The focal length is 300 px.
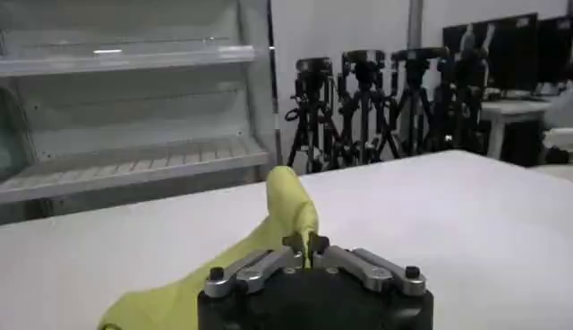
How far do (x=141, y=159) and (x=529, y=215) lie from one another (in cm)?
117.5

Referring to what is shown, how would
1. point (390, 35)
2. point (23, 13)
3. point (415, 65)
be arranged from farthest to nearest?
point (390, 35), point (415, 65), point (23, 13)

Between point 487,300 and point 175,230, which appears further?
point 175,230

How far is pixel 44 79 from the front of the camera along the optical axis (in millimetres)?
1145

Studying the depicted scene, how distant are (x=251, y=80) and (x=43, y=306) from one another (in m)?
1.09

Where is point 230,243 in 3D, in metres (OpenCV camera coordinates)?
(-0.081, 0.107, 0.423)

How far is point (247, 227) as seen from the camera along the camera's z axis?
465 millimetres

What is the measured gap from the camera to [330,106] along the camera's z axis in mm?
1153

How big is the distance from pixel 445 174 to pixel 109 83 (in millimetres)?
1278

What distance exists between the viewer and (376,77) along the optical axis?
1.33 m

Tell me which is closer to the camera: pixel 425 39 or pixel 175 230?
pixel 175 230

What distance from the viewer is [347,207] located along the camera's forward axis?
1.666 feet

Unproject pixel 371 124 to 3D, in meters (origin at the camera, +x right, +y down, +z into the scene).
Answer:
(0.425, -0.226, 1.499)

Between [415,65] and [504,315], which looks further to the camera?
[415,65]

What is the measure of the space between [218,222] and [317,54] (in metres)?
1.37

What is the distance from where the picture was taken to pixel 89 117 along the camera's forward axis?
1.23 metres

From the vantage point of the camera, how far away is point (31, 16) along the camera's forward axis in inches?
43.17

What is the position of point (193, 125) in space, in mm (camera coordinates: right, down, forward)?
(-431, -201, 1362)

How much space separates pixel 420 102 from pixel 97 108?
146.2 cm

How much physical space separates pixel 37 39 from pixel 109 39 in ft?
0.80

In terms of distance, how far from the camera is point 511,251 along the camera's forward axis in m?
0.37

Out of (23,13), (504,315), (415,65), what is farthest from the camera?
(415,65)

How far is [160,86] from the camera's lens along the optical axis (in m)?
1.28
